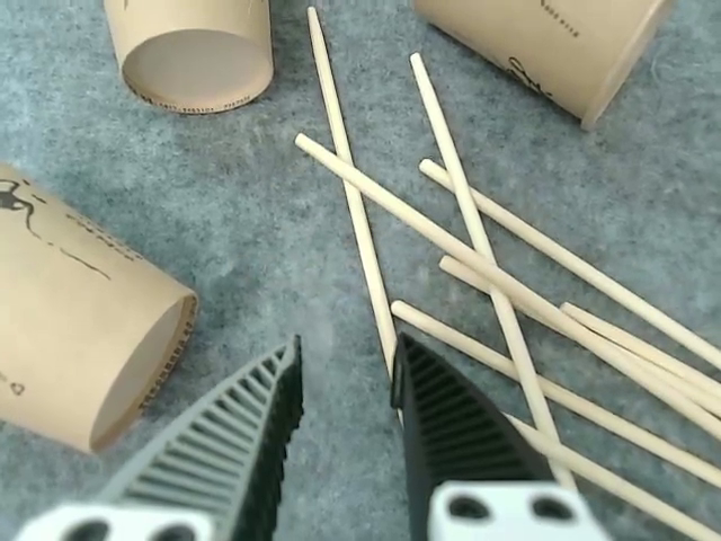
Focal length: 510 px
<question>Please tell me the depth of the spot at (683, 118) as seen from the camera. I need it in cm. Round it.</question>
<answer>20</answer>
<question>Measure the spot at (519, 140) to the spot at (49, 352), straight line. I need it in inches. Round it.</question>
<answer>7</answer>
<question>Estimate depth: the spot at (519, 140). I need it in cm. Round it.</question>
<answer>20</answer>
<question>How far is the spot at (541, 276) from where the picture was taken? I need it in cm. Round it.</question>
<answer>18</answer>
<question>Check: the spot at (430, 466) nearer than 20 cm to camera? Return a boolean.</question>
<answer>True</answer>
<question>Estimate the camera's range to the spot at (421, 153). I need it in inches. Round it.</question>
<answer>8</answer>
